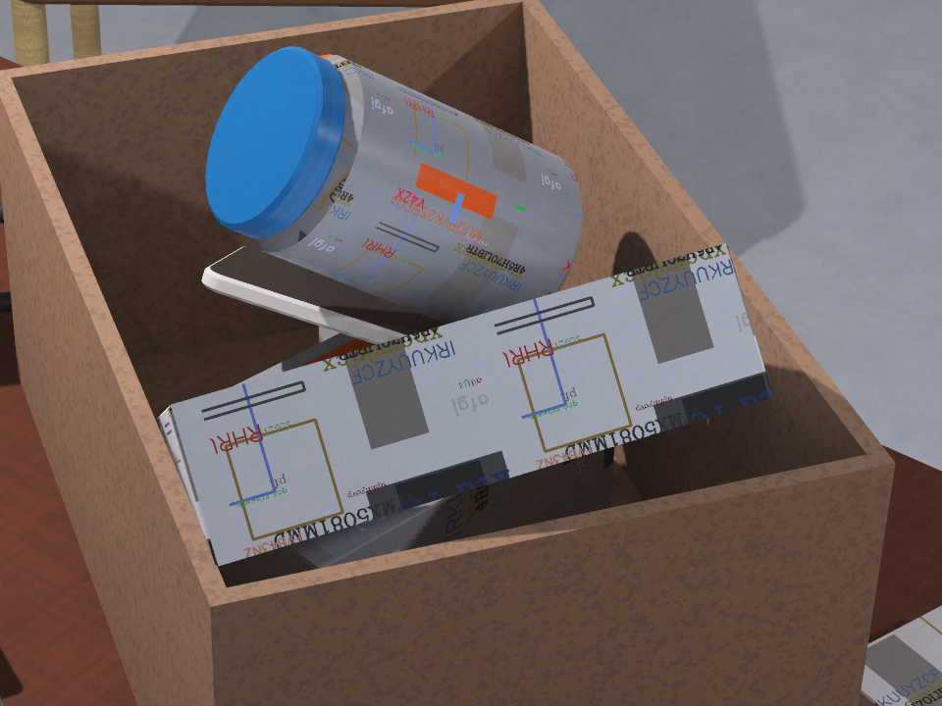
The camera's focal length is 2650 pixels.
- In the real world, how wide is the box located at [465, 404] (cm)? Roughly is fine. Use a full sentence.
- Measured across, the box located at [465, 404] comes to 6 centimeters.
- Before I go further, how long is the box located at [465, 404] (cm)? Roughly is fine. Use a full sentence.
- The actual length of the box located at [465, 404] is close to 21 centimeters.
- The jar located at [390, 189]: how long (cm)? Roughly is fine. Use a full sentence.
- The longest measurement of the jar located at [390, 189] is around 16 centimeters.
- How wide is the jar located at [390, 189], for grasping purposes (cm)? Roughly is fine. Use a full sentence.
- Measured across, the jar located at [390, 189] comes to 8 centimeters.
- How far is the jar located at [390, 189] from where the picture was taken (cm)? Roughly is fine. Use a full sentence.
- The z-distance from the camera to the jar located at [390, 189] is 107 centimeters.
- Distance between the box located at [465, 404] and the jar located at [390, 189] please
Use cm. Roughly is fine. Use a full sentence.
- distance from the box located at [465, 404] to the jar located at [390, 189] is roughly 16 centimeters
